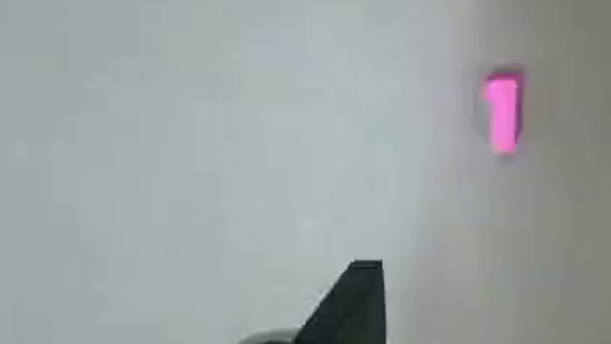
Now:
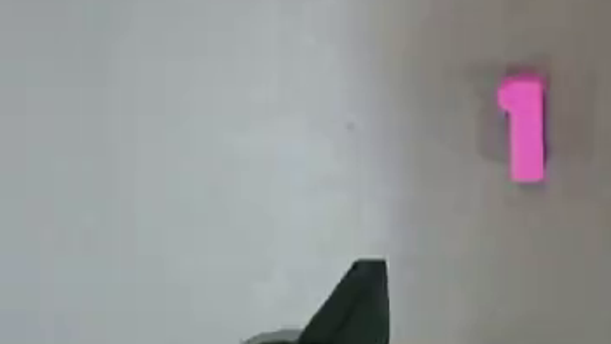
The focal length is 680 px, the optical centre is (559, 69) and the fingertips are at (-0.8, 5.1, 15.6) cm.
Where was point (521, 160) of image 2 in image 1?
[499, 142]
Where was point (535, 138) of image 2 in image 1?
[510, 125]
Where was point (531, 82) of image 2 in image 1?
[508, 82]
